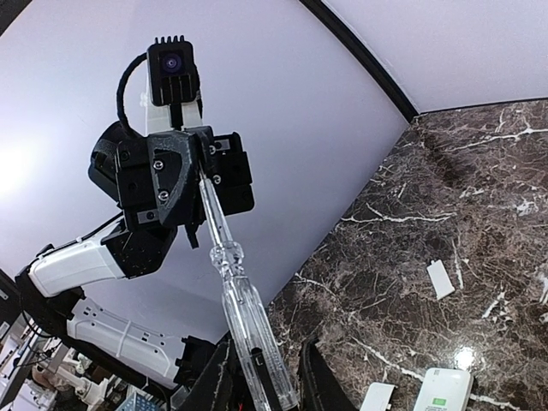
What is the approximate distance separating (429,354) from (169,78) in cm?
38.7

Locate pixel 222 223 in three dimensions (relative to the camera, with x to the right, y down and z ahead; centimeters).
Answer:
(-1.8, 0.8, 12.3)

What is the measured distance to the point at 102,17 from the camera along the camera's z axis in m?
0.50

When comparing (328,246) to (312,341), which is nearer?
(312,341)

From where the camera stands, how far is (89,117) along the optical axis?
0.53m

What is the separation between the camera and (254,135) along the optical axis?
62.8 centimetres

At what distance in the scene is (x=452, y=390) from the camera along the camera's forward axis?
8.33 inches

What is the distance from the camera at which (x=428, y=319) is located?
0.31m

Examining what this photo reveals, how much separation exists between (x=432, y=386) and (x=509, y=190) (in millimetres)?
289

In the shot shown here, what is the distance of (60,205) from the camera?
0.53m

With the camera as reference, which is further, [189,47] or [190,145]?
[189,47]

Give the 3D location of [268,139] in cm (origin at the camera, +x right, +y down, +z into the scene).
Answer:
(0.6, -14.8, 63.8)

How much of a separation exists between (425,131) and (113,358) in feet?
3.06

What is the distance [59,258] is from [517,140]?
2.332 feet

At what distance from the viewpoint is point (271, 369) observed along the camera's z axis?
0.09 m

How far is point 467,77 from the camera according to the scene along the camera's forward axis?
0.48 meters

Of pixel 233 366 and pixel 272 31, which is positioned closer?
pixel 233 366

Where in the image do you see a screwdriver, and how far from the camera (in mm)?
[244,312], 98 mm
